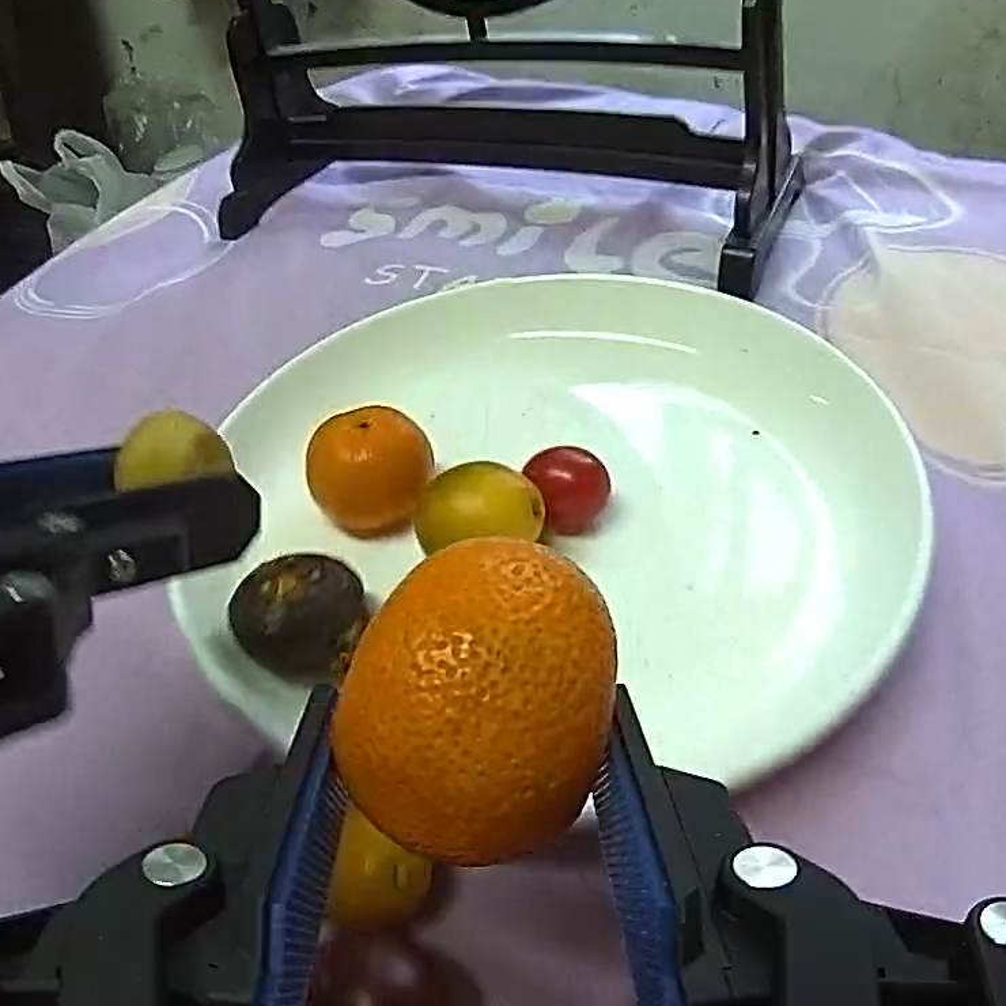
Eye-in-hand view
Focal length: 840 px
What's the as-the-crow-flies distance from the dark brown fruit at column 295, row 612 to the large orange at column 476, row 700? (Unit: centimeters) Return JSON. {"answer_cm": 16.1}
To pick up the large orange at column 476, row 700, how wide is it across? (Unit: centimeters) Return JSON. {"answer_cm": 3.4}
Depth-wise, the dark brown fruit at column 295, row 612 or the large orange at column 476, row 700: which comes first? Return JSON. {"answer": "large orange"}
